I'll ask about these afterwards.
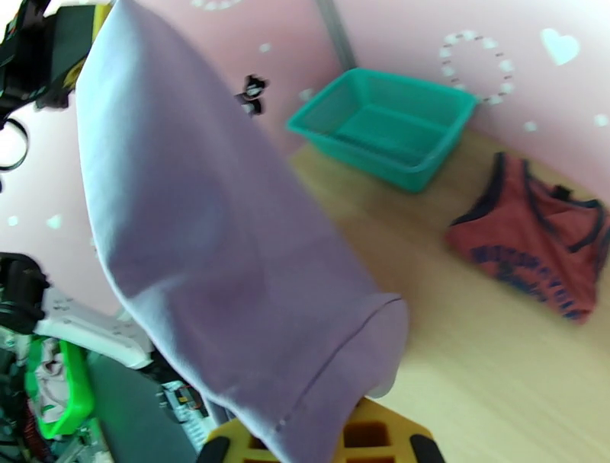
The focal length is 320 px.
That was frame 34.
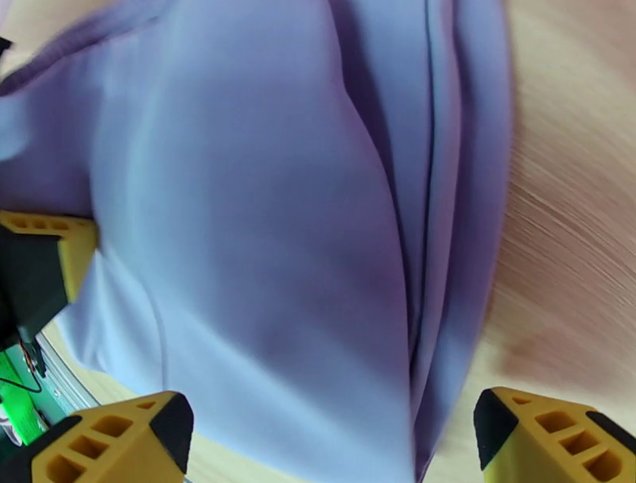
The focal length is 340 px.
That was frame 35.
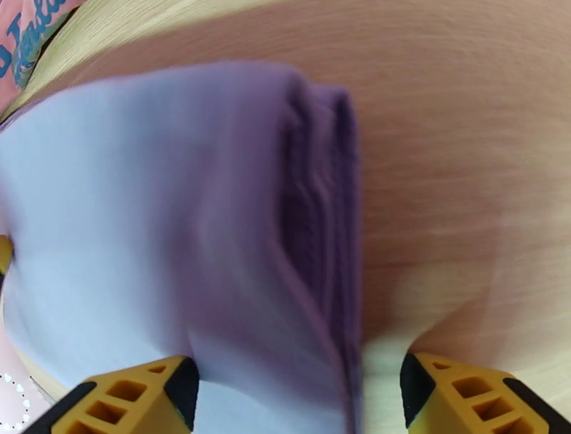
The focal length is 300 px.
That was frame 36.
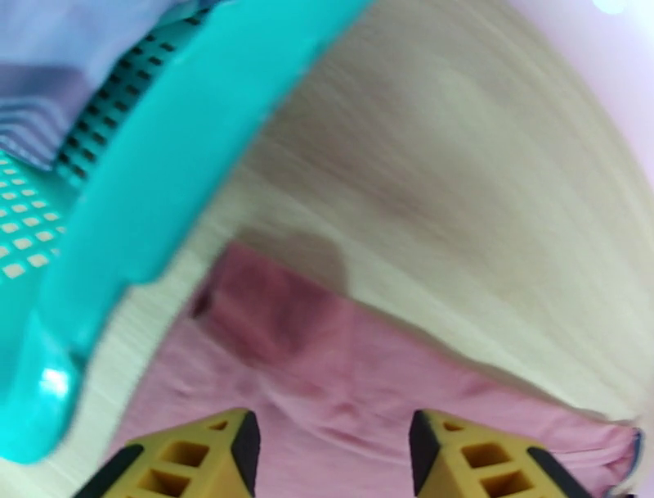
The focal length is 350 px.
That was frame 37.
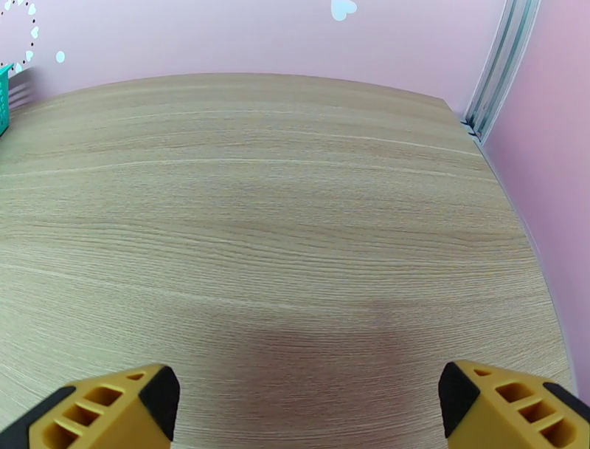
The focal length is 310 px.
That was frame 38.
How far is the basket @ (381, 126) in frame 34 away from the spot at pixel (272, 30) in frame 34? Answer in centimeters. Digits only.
35.0
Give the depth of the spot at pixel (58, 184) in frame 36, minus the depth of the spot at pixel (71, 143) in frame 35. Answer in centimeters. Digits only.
-2.1
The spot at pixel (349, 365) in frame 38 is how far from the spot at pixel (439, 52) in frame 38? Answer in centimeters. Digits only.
41.7
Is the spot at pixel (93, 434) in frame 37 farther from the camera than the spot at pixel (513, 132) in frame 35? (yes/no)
yes
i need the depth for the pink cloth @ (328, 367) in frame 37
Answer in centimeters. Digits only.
15.0
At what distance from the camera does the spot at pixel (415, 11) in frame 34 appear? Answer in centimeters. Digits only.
49.8
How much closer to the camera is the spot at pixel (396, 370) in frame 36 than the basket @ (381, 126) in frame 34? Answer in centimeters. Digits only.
62.6
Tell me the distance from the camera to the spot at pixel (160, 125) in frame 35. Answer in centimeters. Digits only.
10.7
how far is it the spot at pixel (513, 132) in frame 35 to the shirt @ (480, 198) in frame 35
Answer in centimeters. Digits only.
2.2
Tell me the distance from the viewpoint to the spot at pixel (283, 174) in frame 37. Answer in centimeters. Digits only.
14.2
